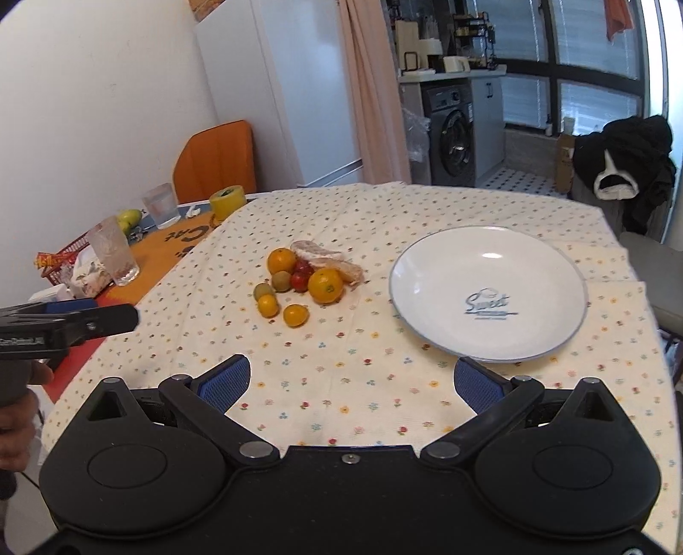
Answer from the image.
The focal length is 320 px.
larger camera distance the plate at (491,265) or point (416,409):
the plate at (491,265)
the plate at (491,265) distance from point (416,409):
0.20 m
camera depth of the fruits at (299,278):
0.38 m
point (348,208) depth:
0.53 m
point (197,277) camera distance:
0.45 m
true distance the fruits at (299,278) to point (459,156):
1.81 m
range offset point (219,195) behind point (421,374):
0.38 m
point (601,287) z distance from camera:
0.28 m
